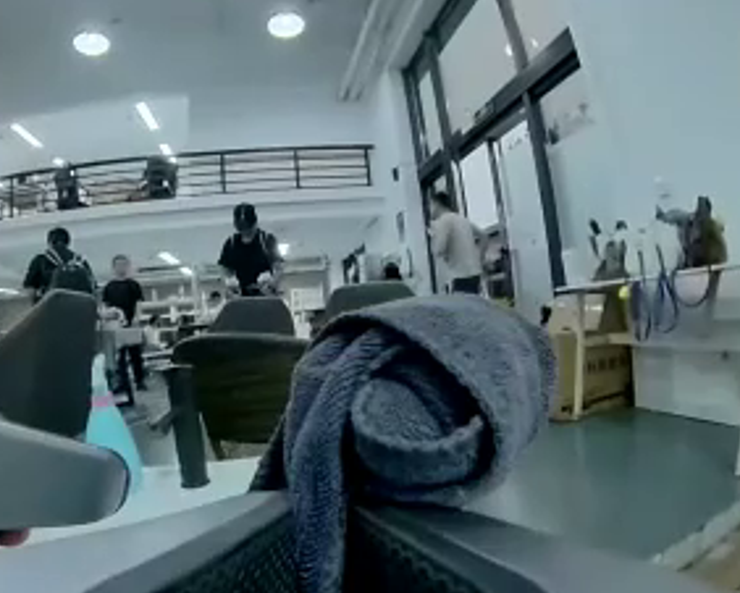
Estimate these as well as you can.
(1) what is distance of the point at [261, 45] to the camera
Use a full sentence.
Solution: The point at [261, 45] is at a depth of 18.2 ft.
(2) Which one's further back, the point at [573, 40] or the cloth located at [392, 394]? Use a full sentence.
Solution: Looking at the point at [573, 40] and the cloth located at [392, 394], the one further back is the point at [573, 40].
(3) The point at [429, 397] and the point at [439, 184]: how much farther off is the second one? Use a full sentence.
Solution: The distance from the camera to the point at [439, 184] minus the distance to the point at [429, 397] comes out to 17.8 ft.
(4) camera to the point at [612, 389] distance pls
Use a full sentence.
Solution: The z-distance from the camera to the point at [612, 389] is 7.2 ft.
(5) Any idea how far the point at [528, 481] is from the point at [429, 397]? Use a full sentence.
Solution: The distance of the point at [528, 481] from the point at [429, 397] is about 5.4 ft.
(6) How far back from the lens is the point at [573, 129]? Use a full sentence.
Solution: The range from the camera to the point at [573, 129] is 10.2 ft.
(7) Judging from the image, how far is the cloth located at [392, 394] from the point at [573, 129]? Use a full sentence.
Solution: Measured in 3D, the distance from the cloth located at [392, 394] to the point at [573, 129] is 12.4 ft.
